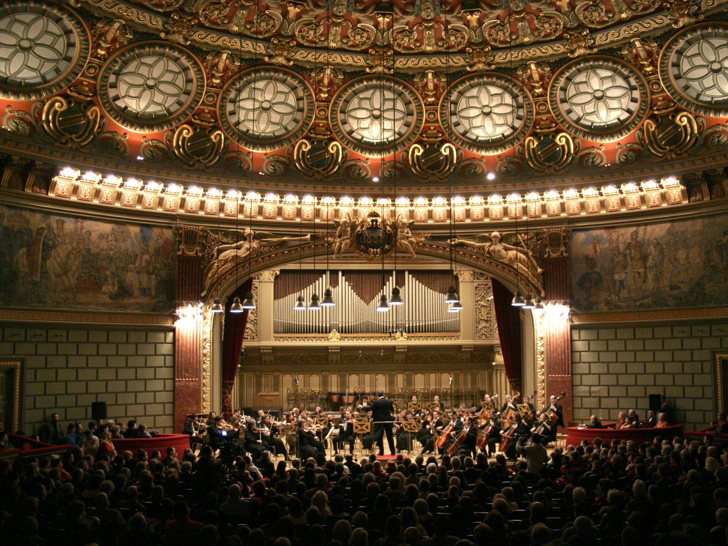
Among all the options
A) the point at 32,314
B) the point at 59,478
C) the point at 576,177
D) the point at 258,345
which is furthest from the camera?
the point at 258,345

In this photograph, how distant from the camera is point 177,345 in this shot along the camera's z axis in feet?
63.2

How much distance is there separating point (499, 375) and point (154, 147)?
46.8 feet

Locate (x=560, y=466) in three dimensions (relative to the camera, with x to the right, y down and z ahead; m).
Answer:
(3.17, 3.12, 11.59)

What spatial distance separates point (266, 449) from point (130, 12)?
10.9 metres

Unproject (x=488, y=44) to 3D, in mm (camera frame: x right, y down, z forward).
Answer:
(3344, -6106, 19250)

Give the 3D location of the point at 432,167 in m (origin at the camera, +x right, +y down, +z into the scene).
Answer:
(2.01, -3.11, 21.19)

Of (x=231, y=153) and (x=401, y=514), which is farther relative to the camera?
(x=231, y=153)

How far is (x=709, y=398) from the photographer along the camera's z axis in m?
18.0

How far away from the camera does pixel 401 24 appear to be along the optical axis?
61.5ft

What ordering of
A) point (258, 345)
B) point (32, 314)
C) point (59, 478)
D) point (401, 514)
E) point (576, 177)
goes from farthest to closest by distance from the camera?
point (258, 345) → point (576, 177) → point (32, 314) → point (59, 478) → point (401, 514)

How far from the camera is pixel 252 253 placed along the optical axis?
20516mm

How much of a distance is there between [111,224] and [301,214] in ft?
17.4

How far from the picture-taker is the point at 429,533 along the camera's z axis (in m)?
7.20

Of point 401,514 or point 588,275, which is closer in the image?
point 401,514

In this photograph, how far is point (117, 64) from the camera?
58.6ft

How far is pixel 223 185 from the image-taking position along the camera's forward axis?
19828mm

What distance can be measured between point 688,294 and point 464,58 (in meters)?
8.66

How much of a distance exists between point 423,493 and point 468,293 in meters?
18.2

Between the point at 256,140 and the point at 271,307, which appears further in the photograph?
the point at 271,307

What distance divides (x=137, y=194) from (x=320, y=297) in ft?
28.0

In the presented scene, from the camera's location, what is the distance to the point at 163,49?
59.9 ft

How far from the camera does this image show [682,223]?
18891 millimetres
